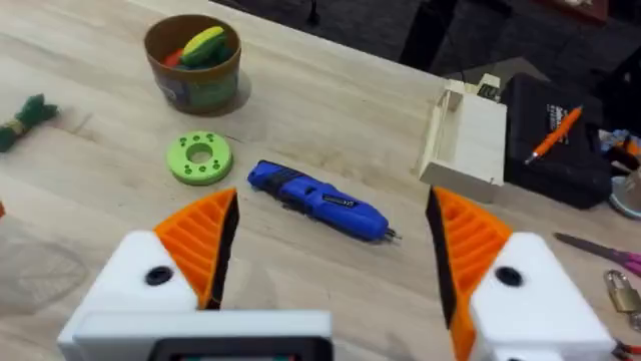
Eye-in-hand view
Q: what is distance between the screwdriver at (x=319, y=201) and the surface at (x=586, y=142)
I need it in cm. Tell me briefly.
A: The distance is about 45 cm.
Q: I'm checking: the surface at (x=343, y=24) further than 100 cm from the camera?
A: yes
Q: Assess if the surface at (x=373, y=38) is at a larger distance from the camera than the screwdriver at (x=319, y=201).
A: yes
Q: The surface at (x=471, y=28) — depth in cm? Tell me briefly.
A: 246 cm or so.
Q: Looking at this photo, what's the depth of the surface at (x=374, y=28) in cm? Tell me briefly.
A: 246 cm.
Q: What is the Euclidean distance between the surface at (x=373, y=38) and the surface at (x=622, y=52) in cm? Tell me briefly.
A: About 177 cm apart.
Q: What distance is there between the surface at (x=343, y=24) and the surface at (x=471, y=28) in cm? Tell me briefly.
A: 86 cm
